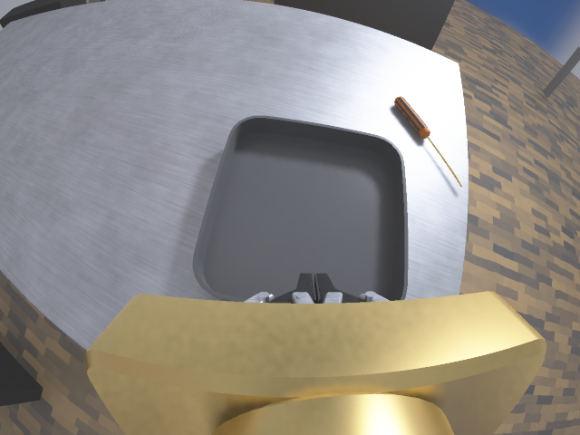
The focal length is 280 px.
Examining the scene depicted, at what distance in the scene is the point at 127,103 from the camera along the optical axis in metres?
0.34

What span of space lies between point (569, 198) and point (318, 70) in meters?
2.26

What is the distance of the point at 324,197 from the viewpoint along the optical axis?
0.948ft

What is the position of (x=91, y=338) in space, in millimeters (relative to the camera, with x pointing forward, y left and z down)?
(216, 201, 123)

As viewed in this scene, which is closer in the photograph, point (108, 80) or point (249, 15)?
point (108, 80)

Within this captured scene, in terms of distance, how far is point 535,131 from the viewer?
1.55 metres

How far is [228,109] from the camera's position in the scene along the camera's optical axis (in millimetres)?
334

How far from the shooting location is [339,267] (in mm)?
261

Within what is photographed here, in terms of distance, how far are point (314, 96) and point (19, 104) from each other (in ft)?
1.91

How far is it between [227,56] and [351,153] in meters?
0.25

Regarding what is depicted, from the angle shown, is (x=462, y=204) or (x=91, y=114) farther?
(x=91, y=114)

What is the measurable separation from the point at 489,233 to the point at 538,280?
45.1 centimetres

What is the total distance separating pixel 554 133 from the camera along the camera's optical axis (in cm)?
160.2

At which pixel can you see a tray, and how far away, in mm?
(304, 212), 281 mm

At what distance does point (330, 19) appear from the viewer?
0.45m

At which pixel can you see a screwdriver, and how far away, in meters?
(420, 127), 0.328 meters

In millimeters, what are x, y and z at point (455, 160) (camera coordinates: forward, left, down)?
(328, -224, -77)

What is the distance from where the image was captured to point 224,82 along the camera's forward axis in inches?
13.96

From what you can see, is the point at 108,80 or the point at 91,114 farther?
the point at 108,80
